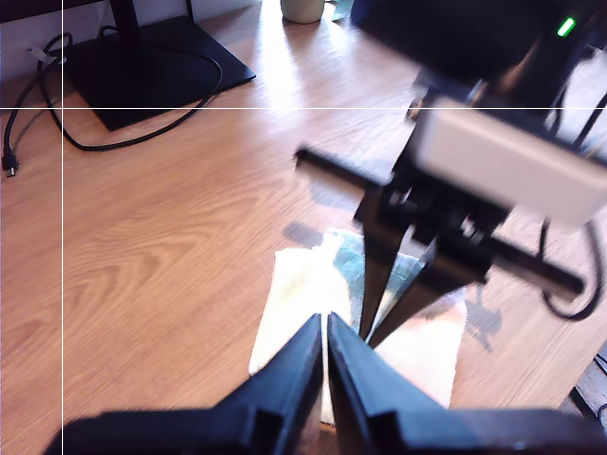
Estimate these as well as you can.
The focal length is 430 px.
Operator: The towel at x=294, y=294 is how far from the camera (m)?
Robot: approx. 0.314 metres
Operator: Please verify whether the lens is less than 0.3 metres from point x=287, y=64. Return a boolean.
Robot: false
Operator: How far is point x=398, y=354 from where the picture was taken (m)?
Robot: approx. 0.291 metres
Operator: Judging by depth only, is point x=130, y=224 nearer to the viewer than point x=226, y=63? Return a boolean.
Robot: true
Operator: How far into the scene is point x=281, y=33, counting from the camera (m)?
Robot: approx. 0.597 metres
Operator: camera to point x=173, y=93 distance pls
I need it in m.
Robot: approx. 0.481 metres
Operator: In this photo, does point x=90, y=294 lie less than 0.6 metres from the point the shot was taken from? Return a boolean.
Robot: true
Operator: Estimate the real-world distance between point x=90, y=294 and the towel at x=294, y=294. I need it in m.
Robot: approx. 0.152 metres
